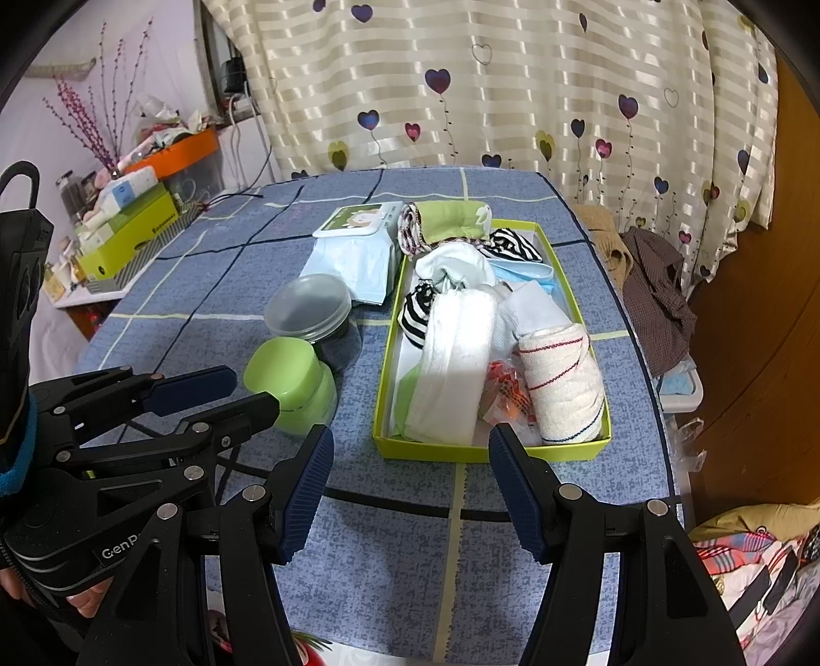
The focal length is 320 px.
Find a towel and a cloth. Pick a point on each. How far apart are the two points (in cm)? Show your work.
Towel: at (442, 412), depth ≈ 19.5 cm
Cloth: at (661, 317), depth ≈ 55.7 cm
Gap across the image ≈ 57.7 cm
Depth gap = 55.7 - 19.5 = 36.2 cm
Straight-line distance = √(gap across the image² + depth gap²) = √(57.7² + 36.2²) = 68.1 cm
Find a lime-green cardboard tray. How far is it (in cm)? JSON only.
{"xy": [391, 444], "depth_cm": 18.8}
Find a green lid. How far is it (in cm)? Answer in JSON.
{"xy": [286, 368], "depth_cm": 19.0}
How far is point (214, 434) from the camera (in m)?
0.106
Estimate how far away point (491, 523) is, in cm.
16.8
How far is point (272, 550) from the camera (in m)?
0.060
